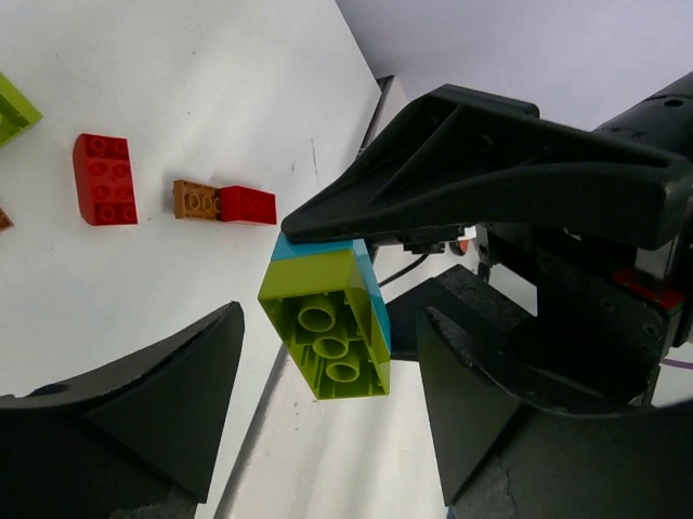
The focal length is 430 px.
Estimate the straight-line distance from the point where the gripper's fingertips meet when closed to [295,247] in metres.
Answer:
0.028

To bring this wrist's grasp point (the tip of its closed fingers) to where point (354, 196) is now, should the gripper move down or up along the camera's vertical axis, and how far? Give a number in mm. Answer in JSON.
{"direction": "up", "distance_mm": 42}

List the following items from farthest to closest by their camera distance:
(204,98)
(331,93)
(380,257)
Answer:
(380,257), (331,93), (204,98)

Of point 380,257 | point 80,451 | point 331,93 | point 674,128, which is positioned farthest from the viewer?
point 380,257

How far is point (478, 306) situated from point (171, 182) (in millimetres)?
280

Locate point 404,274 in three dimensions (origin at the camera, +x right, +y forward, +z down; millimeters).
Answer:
(101, 722, 20)

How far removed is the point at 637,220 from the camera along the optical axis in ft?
0.329

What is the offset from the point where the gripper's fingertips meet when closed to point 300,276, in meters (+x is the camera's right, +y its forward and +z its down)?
(-0.009, -0.007, -0.013)

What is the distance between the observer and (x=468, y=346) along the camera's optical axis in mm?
103

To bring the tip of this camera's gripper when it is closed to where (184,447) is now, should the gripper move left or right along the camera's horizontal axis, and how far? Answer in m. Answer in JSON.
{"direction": "left", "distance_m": 0.032}

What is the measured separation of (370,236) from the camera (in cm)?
14.7

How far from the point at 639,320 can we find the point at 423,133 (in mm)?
98

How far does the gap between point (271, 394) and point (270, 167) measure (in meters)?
0.243

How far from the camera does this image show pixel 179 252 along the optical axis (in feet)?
1.186

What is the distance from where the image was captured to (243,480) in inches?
15.82

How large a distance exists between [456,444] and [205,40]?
0.421m

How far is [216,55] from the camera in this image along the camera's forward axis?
1.331 ft

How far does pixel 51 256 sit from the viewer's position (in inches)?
11.03

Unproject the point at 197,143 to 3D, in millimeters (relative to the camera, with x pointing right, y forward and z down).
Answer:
(-134, 384, -108)

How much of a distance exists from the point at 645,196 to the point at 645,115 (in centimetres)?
8.9

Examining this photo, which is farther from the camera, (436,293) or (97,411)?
(436,293)

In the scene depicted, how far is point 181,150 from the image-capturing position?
369 mm

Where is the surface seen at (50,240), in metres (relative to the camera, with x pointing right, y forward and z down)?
(-0.197, 0.280, -0.014)

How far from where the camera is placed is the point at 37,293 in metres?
0.272

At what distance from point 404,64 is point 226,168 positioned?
0.425 metres

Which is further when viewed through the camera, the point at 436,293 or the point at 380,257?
the point at 380,257
